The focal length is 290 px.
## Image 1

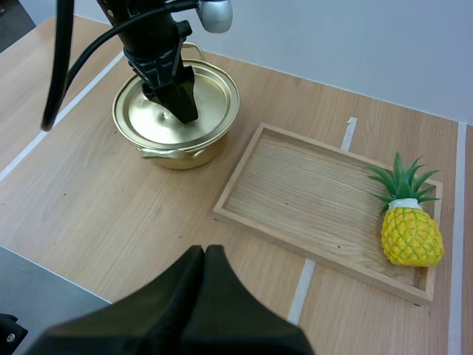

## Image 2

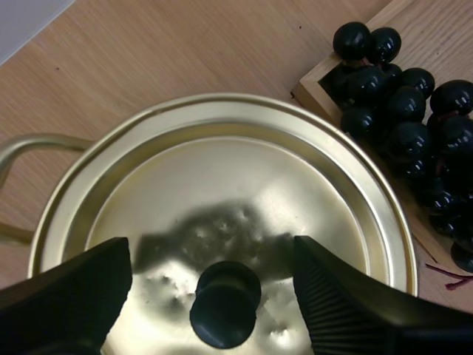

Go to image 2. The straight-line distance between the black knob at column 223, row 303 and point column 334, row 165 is 7.5 centimeters.
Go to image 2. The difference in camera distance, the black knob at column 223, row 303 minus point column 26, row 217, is -9.9 centimeters.
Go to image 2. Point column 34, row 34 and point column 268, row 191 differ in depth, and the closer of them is point column 268, row 191.
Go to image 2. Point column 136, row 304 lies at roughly 12.8 centimeters from the camera.
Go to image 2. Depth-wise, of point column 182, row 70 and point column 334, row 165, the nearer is point column 334, row 165.
